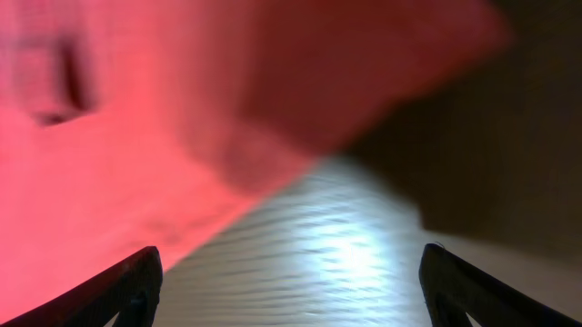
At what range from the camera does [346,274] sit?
0.124m

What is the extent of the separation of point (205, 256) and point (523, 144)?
0.137 meters

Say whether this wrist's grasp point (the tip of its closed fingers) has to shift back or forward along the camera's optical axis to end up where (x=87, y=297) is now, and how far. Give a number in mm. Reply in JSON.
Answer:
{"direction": "back", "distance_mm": 30}

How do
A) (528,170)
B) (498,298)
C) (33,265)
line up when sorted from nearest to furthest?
(498,298)
(528,170)
(33,265)

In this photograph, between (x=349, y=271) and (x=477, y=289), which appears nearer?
(x=477, y=289)

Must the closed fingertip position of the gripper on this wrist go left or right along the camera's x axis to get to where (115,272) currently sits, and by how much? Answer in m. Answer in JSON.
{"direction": "left", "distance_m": 0.044}

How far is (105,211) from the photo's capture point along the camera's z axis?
0.521ft

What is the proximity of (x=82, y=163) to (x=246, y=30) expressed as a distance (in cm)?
11.5

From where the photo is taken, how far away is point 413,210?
109mm

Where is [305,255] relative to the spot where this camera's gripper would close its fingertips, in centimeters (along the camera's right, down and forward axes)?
(0.7, 0.6, 3.3)

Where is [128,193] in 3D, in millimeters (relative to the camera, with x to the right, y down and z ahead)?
(-82, 16, 150)

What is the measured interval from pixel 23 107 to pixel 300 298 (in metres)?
0.177

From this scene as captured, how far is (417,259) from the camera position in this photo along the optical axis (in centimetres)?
11.3

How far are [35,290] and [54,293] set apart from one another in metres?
0.018

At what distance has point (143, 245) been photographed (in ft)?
0.513

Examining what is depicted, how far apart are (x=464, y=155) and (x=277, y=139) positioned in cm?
6.7

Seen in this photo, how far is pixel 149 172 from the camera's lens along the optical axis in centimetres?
14.2

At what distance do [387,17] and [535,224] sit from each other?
0.085m

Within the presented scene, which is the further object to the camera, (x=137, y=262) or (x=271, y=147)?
(x=271, y=147)

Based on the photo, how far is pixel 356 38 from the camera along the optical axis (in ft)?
0.330

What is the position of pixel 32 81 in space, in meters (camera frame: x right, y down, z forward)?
(-0.133, -0.042, 0.152)

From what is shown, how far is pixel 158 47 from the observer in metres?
0.124

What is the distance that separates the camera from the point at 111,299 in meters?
0.071

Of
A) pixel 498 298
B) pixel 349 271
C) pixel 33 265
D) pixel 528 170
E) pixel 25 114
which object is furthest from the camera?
pixel 33 265

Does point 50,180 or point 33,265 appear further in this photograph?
point 33,265

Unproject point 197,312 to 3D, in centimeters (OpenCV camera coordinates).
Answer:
(-4.8, 8.1, 15.6)

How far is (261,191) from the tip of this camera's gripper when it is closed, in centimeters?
4.0
